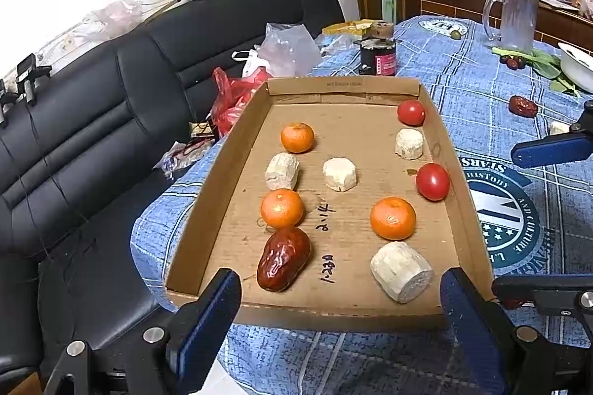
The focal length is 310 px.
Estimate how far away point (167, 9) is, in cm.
92.7
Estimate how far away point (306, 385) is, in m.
0.17
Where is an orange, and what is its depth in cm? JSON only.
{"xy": [392, 219], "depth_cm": 21.3}
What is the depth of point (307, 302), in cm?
19.4
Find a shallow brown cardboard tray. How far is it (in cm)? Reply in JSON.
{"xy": [350, 112], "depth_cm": 37.0}
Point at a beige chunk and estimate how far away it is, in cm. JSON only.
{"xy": [403, 272], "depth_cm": 17.2}
